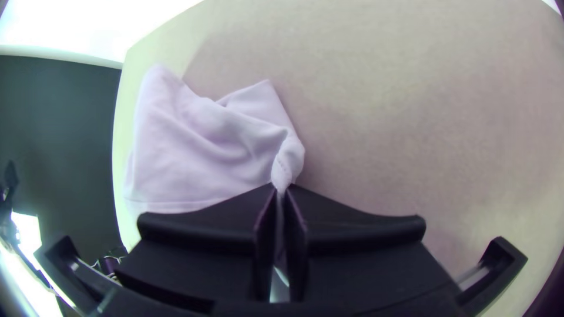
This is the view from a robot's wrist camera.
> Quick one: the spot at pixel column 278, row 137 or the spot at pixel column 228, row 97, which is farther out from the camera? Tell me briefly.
The spot at pixel column 228, row 97, I'd say.
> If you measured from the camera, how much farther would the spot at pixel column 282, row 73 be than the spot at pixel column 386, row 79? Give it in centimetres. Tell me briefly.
Estimated 3.6 centimeters.
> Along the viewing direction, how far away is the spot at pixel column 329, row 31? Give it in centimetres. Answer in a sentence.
The camera is 10.7 centimeters from the spot at pixel column 329, row 31.
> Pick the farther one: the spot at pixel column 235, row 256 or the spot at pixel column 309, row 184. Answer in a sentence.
The more distant is the spot at pixel column 309, row 184.
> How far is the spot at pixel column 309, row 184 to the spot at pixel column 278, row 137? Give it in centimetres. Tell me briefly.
3.0 centimeters
